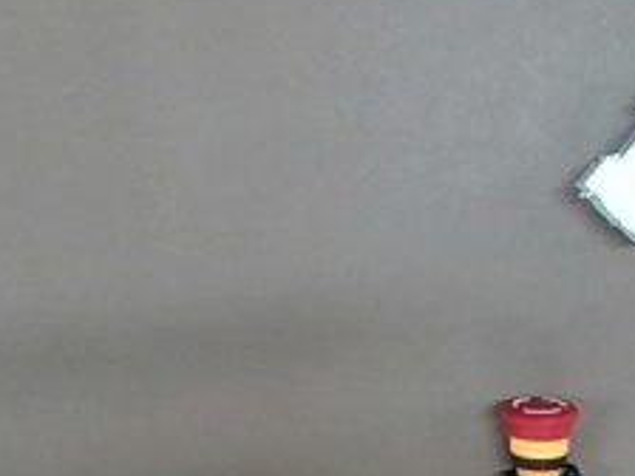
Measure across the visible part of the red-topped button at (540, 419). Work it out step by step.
True size ≈ 3.6 cm
Opposite edges: (503, 419), (576, 419)
Apparent size = 576 - 503 = 73 px
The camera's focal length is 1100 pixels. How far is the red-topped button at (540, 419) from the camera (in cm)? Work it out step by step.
Depth = focal length × true size / apparent size = 1100 × 3.6 / 73 = 54.2 cm
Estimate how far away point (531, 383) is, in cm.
56.0
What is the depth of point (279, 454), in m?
0.567
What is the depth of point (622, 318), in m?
0.555
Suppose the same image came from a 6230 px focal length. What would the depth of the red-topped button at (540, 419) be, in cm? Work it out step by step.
Depth = focal length × true size / apparent size = 6230 × 3.6 / 73 = 307.2 cm
